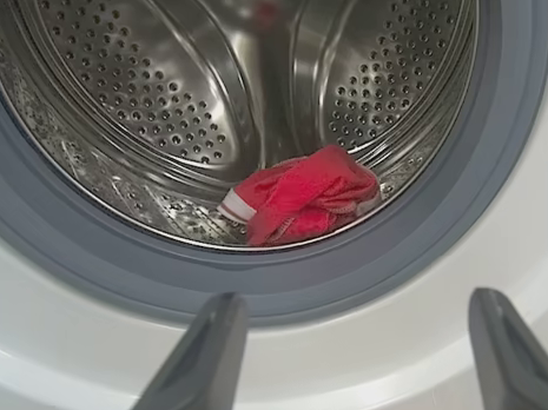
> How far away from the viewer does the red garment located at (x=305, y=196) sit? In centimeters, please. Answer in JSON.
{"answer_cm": 40.1}
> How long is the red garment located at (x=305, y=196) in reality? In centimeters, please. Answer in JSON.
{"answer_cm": 10.0}
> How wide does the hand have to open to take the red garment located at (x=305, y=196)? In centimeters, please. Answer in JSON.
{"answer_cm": 5.8}
